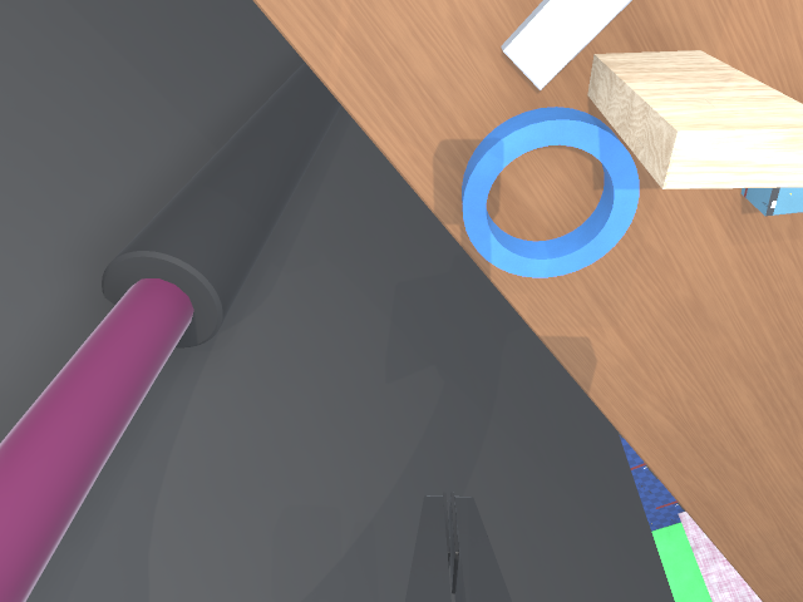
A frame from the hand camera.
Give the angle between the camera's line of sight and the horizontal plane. 54 deg.
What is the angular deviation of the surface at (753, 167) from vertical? 90 deg.
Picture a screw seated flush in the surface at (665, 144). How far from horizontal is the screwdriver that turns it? 0 deg.
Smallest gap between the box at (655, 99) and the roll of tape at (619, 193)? 0.9 cm.
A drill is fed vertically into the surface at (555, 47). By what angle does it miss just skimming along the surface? 90 deg.
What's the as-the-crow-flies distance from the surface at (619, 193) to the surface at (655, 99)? 10.1 cm.
